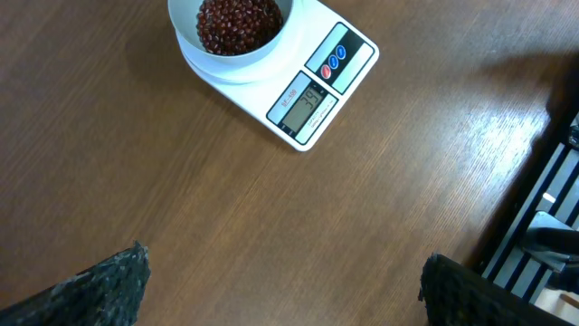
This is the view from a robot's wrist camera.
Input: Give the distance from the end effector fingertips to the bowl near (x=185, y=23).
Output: 29.1 cm
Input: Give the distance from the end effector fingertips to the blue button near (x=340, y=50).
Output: 29.9 cm
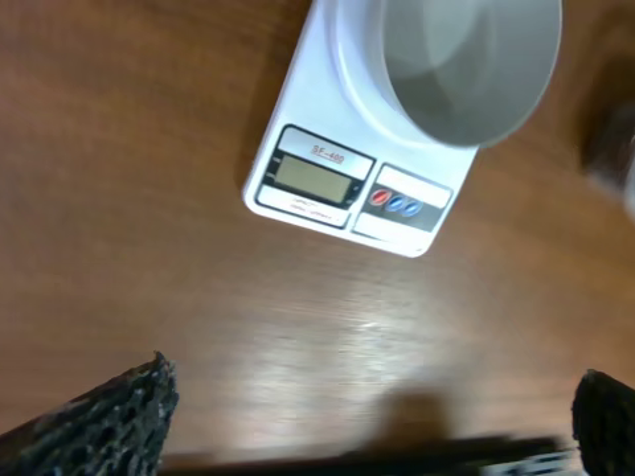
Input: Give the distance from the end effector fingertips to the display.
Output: 20.5 cm
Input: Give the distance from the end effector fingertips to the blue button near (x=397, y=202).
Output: 23.1 cm
